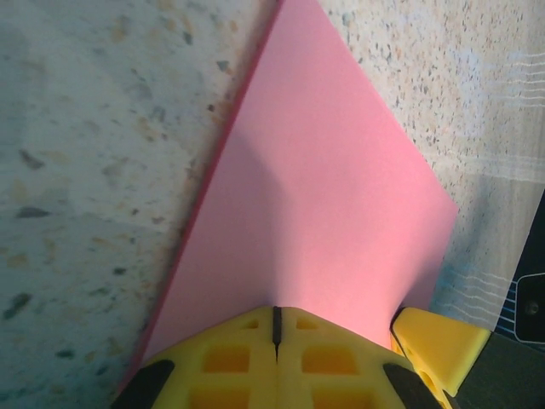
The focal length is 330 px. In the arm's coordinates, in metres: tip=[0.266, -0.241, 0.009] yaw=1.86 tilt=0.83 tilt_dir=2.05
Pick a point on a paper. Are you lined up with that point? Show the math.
Paper: at (324, 188)
Going straight down, the gripper lands at: (270, 321)
Offset right in the picture ≈ 0.023 m
Offset up in the picture ≈ 0.034 m
Picture right, in the arm's axes = (cos(yaw), sin(yaw)) = (cos(1.86), sin(1.86)) = (-0.285, 0.958)
Picture up, in the arm's axes = (-sin(yaw), cos(yaw)) = (-0.958, -0.285)
Move = offset right × picture right + offset up × picture up = 0.023 × (-0.285, 0.958) + 0.034 × (-0.958, -0.285) = (-0.039, 0.012) m
Goal = tip + move = (0.266, -0.241) + (-0.039, 0.012) = (0.227, -0.229) m
Length of the move = √((-0.039)² + 0.012²) = 0.041 m
Lined up (within 0.02 m)? 0.041 ≥ 0.02, so no
